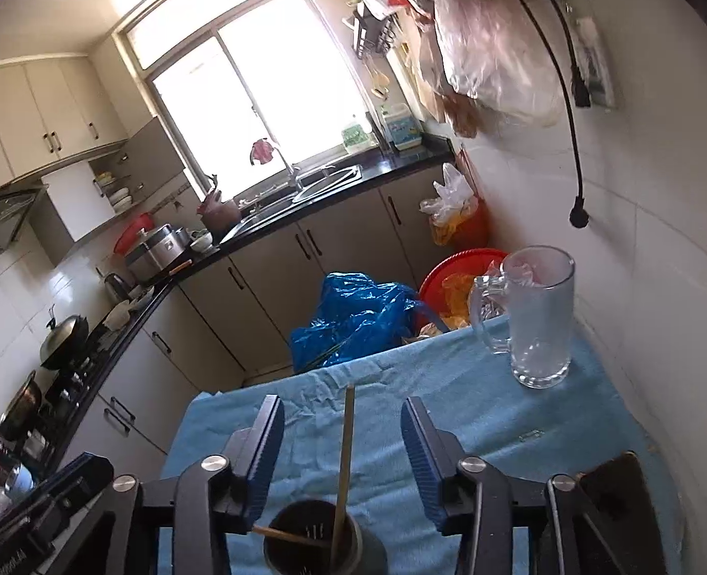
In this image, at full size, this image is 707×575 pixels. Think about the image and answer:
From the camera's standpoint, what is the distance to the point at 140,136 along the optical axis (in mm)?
1500

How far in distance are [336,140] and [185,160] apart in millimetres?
967

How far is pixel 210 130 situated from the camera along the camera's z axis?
1647 mm

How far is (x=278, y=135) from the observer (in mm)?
1680

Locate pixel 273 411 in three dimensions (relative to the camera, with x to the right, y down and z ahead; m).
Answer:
(-0.029, 0.044, 0.103)

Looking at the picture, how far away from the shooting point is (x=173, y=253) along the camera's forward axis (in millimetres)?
1433

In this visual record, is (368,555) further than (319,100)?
No

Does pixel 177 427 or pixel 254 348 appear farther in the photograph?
pixel 254 348

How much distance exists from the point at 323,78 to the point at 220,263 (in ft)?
3.899

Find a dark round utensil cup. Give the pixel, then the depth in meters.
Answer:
[320, 544], 0.200 meters

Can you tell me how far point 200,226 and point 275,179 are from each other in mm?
569

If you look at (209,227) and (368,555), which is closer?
(368,555)

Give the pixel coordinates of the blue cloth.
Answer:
[450,377]

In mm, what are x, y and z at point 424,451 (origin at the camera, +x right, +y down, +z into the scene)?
(21, 48, 81)

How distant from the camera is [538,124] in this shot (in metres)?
0.360

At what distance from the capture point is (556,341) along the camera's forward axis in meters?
0.287

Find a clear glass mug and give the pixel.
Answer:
(536, 317)

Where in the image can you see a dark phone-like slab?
(622, 509)

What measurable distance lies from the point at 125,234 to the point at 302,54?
57.96 inches

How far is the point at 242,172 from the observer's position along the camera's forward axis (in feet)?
5.893

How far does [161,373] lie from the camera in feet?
3.753
